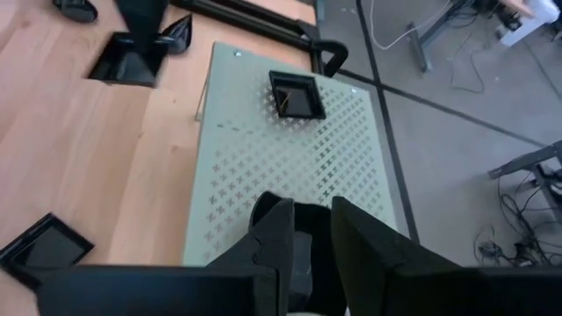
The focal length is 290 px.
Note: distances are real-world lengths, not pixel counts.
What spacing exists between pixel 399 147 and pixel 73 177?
198.0cm

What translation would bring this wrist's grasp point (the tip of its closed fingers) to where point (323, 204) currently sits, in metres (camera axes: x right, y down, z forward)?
(0.034, 0.029, 0.192)

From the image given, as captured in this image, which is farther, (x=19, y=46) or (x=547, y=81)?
(x=547, y=81)

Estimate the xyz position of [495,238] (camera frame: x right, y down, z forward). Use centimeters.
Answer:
(150.7, 54.9, 198.3)

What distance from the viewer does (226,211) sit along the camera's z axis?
254 mm

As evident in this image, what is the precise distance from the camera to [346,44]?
7.662ft

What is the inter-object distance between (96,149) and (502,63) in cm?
458.3

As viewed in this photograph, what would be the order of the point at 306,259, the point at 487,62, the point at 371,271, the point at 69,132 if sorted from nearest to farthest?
the point at 371,271 → the point at 306,259 → the point at 69,132 → the point at 487,62

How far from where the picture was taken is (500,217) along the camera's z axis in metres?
2.114

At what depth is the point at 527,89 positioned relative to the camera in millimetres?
3526

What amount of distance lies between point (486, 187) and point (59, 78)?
8.753 feet

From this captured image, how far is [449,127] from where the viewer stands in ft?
7.823

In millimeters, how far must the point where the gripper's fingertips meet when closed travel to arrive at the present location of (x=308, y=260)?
166

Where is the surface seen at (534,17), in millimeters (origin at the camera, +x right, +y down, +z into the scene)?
(1903, -1081, 2129)

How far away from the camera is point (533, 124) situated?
3.123 metres

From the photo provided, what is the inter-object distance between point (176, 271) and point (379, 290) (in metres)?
0.048

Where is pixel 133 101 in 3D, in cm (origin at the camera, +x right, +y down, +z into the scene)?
(-22.4, -9.0, 42.9)

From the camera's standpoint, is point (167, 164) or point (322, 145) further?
point (167, 164)

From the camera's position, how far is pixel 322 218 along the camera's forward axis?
0.256 m

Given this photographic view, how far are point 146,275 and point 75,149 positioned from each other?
41.6 cm

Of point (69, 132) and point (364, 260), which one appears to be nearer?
point (364, 260)

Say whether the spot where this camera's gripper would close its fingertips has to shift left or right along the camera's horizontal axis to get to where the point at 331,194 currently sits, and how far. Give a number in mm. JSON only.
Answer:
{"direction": "right", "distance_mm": 44}

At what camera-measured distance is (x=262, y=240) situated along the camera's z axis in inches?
2.75

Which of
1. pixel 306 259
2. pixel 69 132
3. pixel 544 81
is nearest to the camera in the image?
pixel 306 259

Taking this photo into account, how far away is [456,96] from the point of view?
2680 millimetres

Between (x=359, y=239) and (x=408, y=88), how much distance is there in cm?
263.8

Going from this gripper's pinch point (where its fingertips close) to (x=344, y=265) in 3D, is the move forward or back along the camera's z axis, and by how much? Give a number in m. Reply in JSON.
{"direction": "back", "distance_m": 0.022}
